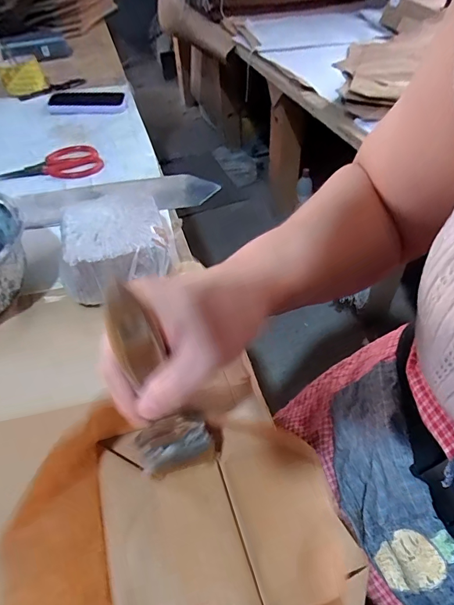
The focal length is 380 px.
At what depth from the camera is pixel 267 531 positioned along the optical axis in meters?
0.227

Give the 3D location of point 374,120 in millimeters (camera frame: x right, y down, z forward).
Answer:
(389, -443, 1136)

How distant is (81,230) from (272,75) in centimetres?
115.2

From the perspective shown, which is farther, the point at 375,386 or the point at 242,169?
the point at 242,169

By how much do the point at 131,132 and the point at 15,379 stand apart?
0.600m

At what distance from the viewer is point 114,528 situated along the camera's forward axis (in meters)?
0.245

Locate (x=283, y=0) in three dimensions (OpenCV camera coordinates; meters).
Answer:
(0.231, -1.143, 1.870)

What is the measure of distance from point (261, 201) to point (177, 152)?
27.35 inches

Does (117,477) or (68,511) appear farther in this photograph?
(117,477)

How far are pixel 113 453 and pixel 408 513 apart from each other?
0.228m

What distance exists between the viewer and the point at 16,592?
0.561 feet

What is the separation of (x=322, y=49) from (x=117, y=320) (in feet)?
5.695

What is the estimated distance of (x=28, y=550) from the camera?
7.56 inches

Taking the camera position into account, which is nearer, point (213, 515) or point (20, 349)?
point (213, 515)

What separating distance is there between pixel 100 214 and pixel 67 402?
0.796ft

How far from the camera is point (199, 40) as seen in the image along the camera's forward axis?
211.4cm

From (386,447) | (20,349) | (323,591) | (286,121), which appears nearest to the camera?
(323,591)

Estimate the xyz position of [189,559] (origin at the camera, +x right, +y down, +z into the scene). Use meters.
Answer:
(-0.027, 0.180, 0.228)

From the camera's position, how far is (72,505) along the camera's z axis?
0.240 metres

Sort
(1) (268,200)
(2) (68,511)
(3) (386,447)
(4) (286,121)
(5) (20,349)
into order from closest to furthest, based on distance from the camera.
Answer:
(2) (68,511) → (3) (386,447) → (5) (20,349) → (4) (286,121) → (1) (268,200)

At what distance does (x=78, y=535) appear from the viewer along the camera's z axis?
8.78 inches

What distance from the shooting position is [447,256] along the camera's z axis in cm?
21.0

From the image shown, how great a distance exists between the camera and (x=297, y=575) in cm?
20.0
